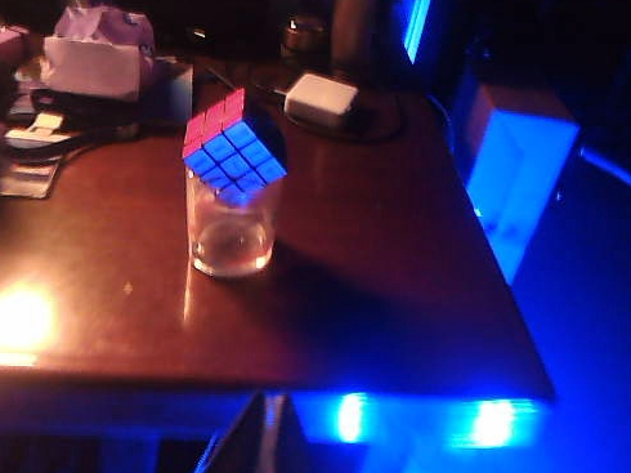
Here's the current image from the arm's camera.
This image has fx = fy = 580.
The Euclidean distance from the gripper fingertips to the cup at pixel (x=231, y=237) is 0.39 metres.
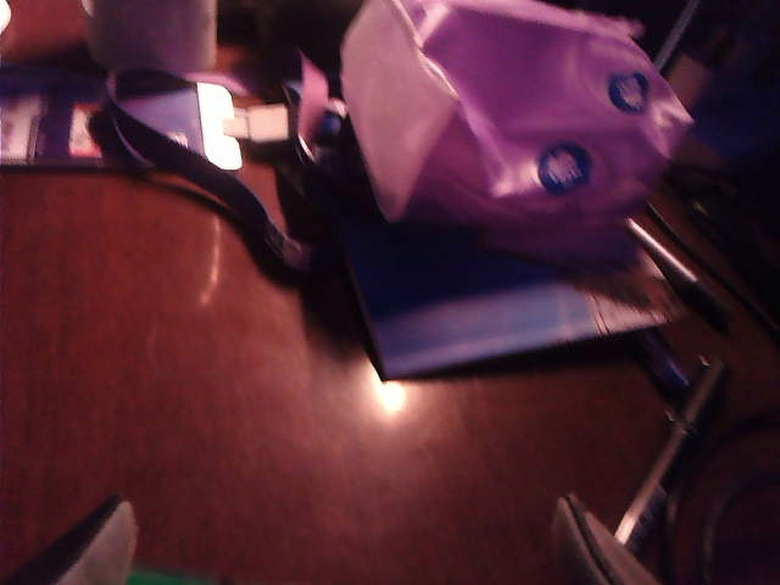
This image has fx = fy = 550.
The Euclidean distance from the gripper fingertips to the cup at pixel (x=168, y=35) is 0.27 metres.
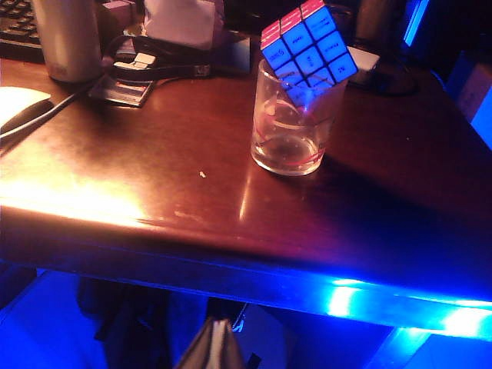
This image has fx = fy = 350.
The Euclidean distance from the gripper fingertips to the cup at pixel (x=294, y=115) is 0.23 metres.
